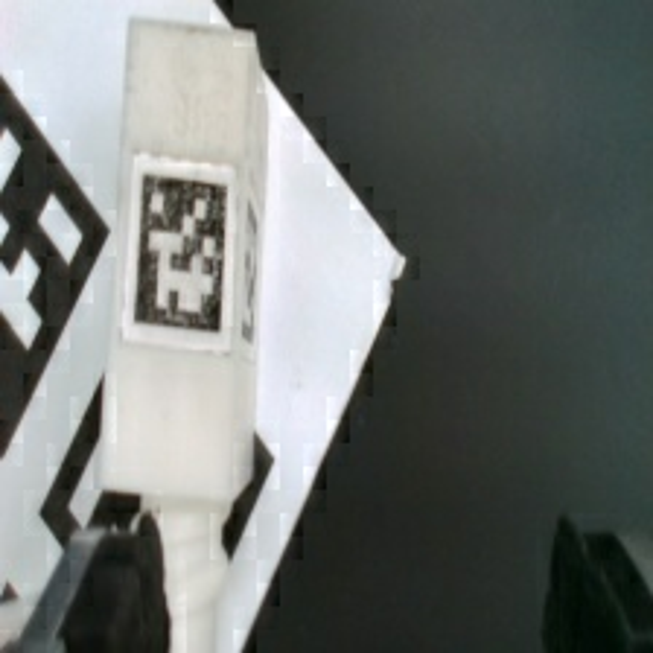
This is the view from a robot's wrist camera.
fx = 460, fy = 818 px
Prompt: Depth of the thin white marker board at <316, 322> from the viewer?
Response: 0.14 meters

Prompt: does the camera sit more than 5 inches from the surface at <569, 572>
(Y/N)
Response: N

